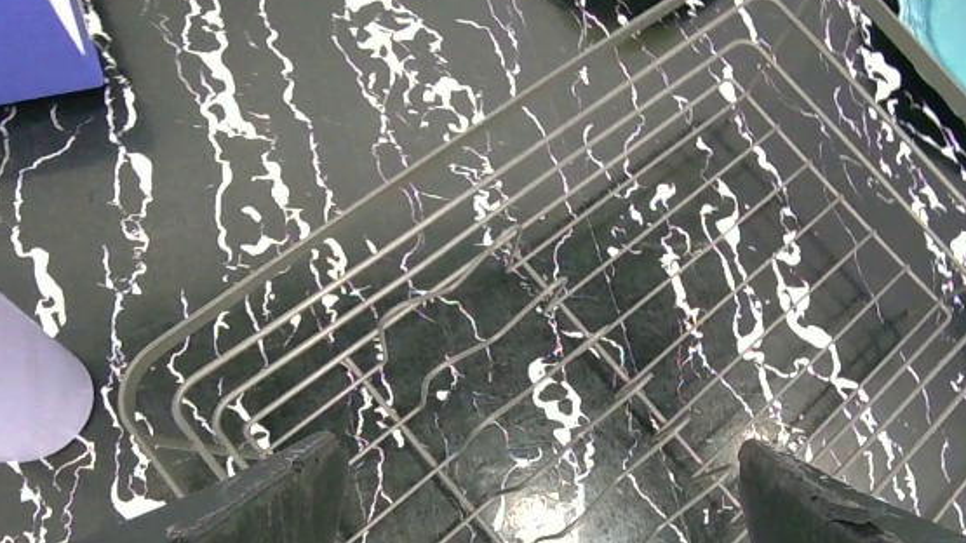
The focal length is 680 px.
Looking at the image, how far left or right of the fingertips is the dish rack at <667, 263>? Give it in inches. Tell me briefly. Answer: Maybe 2.8 inches right.
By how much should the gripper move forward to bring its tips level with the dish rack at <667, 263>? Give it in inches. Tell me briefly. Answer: Looks like 9.5 inches.
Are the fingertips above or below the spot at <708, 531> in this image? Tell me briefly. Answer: In the image, the fingertips are above the spot at <708, 531>.
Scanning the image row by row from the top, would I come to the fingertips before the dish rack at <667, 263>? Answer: No.
